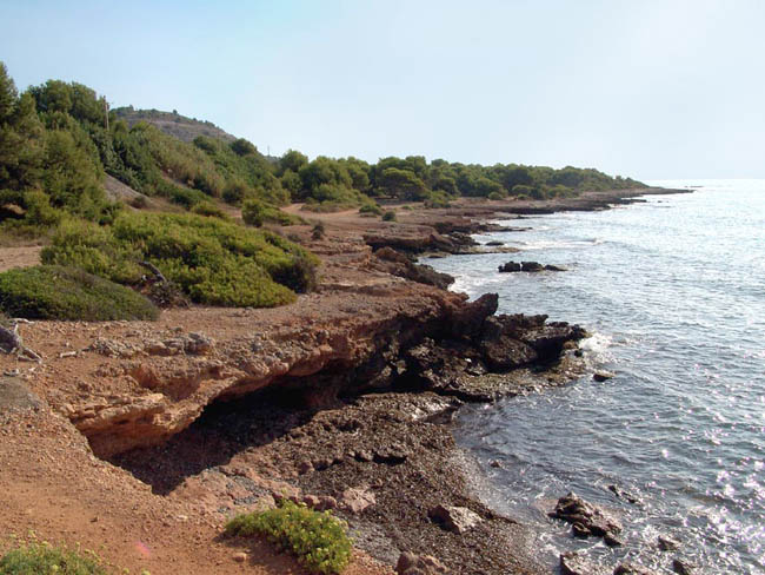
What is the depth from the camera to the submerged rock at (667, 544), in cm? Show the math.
Edges: (657, 542), (679, 546)
Actual size parallel to the image plane ~ 34.6 cm
Apparent size = sqrt((679 - 657)**2 + (546 - 542)**2) = 22 px
Focal length ~ 580 px
Depth = focal length * actual size / apparent size = 580 * 34.6 / 22 = 912.2 cm
